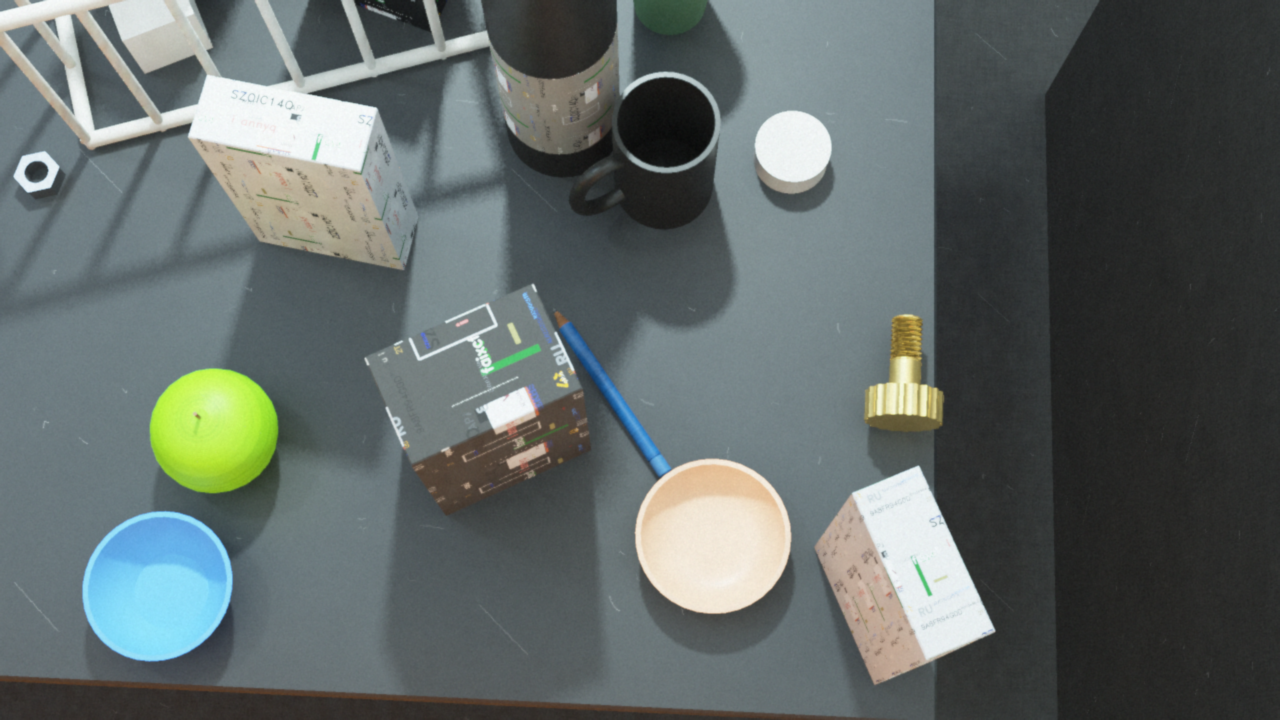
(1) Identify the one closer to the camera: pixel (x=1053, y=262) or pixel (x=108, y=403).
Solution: Pixel (x=108, y=403).
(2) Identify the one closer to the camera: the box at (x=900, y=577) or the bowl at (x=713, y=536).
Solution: The box.
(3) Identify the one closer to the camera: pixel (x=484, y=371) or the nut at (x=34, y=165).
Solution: Pixel (x=484, y=371).
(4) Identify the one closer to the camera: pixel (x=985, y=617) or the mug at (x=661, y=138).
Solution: Pixel (x=985, y=617).
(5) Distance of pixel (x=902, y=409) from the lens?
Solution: Approximately 96.5 cm.
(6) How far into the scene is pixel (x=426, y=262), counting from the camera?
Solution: Approximately 104.0 cm.
